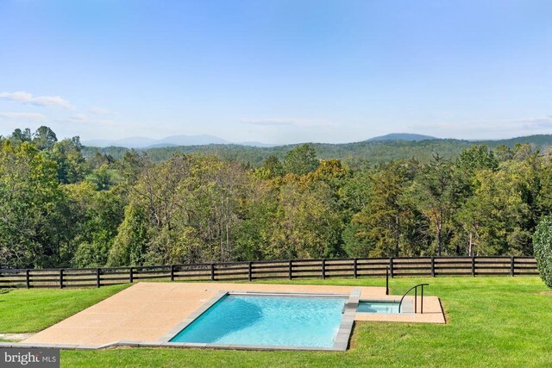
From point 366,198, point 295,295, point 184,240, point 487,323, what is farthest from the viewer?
point 366,198

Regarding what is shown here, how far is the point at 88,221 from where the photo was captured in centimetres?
3744

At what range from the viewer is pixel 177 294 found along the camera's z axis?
55.9 ft

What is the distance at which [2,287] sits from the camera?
19656mm

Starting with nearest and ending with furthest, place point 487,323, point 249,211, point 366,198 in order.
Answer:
point 487,323
point 249,211
point 366,198

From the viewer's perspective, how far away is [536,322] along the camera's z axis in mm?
12062

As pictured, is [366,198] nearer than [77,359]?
No

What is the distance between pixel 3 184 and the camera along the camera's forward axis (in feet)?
105

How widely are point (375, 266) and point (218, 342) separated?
8827 mm

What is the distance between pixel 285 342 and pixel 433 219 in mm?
35130

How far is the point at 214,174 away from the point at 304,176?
20843mm

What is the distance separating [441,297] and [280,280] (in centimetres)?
640

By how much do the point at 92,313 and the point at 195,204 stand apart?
823 inches

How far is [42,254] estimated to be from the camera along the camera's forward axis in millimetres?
35625

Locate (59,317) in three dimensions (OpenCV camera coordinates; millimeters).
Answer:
(-6530, 4024, 14125)

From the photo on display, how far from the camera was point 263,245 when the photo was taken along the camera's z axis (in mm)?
39031

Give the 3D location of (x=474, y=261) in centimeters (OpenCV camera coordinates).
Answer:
(789, 308, 1862)

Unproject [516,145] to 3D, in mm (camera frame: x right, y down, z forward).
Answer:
(37626, -6080, 73500)

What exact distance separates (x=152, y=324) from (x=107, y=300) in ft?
12.9

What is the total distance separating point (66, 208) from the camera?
38.6m

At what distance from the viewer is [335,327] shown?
43.6ft

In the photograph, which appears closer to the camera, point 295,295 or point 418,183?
point 295,295

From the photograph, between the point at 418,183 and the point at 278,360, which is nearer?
the point at 278,360
